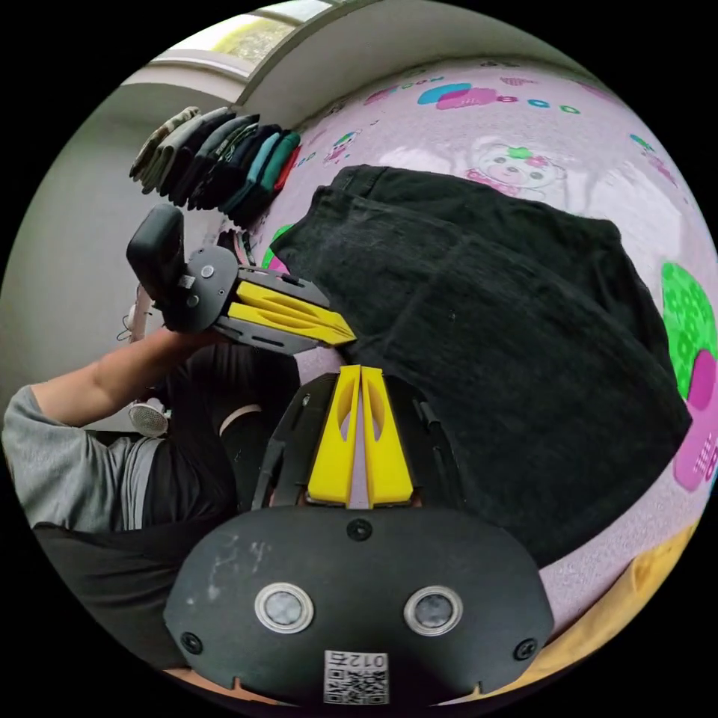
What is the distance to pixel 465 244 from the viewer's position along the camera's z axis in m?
0.198

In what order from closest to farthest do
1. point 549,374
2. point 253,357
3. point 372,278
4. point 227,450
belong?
point 549,374
point 372,278
point 227,450
point 253,357

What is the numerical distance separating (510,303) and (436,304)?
0.260 ft

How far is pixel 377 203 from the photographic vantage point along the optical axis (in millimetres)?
280

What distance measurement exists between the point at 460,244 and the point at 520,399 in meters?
0.177

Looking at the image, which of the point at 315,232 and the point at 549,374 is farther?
the point at 315,232

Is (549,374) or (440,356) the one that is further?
(440,356)

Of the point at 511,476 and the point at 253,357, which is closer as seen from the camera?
the point at 511,476

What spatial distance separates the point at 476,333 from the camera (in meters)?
0.192

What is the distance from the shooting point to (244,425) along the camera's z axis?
13.47 inches

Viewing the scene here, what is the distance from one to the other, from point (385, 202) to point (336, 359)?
0.891ft

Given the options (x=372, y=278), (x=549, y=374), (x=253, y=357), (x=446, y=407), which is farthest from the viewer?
(x=253, y=357)

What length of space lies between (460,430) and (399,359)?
102 mm

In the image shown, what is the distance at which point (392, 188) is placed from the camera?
10.98 inches

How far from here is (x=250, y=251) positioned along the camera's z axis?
2.278 ft

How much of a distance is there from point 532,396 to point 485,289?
114 mm

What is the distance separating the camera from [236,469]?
0.312 metres

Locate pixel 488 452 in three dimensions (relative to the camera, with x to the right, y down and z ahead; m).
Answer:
(0.125, 0.085, 0.177)

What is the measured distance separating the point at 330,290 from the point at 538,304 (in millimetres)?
269

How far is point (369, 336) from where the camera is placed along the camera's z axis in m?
0.261

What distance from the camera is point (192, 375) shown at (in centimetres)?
36.1

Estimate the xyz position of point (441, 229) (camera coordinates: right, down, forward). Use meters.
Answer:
(0.099, -0.169, 0.216)

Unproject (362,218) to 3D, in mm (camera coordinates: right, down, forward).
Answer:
(1, -236, 290)
